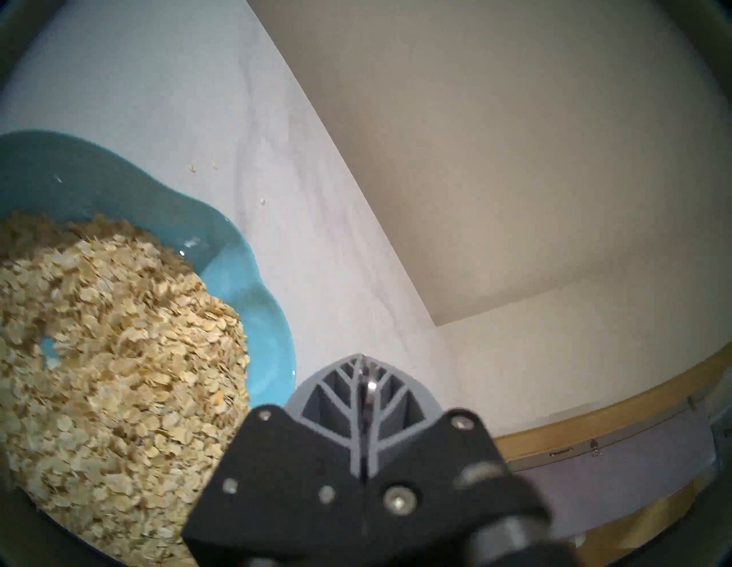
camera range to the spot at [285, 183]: 0.397 m.
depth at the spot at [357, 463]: 0.063 m.
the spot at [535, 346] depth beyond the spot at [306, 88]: 0.386 m.
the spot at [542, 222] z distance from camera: 1.019 m.
